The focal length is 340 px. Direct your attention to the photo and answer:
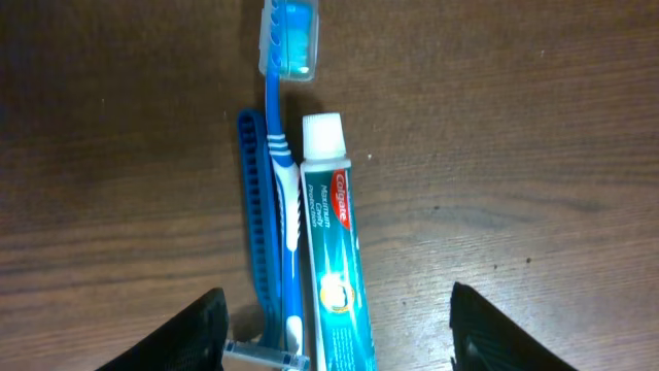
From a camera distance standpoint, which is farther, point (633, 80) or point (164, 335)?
point (633, 80)

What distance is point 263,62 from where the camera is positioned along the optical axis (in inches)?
5.36

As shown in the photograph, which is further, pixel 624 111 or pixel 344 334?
pixel 624 111

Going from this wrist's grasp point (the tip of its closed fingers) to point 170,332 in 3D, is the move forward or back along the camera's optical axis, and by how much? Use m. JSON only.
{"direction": "back", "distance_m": 0.027}

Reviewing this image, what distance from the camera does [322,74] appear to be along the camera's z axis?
154 millimetres

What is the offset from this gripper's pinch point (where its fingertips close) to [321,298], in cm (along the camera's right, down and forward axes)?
(-0.2, 1.4, 4.9)

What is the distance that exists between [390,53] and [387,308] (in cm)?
12.4

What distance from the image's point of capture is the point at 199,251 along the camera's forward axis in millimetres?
157

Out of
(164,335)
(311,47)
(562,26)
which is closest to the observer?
(164,335)

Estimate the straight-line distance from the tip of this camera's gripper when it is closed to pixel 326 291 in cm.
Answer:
4.9

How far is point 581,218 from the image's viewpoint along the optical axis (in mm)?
170

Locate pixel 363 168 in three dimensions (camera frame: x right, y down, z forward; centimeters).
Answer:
(1.8, -0.8, 15.9)

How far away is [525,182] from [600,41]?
0.077 meters

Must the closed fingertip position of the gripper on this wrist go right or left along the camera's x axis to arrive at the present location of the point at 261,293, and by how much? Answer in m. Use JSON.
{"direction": "left", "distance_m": 0.030}

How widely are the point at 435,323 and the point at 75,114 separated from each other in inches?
7.75

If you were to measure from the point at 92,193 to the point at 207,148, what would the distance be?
0.185 feet

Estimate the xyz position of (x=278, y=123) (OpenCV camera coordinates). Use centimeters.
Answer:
(-2.1, -2.7, 14.4)

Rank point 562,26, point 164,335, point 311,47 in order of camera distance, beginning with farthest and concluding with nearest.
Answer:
point 562,26
point 311,47
point 164,335

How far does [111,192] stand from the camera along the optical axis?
152mm

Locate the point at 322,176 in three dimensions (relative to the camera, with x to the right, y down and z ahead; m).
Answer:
(-0.002, -0.003, 0.136)

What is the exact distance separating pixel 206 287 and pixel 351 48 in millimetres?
131

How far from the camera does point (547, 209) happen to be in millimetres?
168

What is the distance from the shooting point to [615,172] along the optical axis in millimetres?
169

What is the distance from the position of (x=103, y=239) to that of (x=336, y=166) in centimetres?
11.4

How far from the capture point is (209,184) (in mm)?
154

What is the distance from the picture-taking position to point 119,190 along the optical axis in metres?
0.152
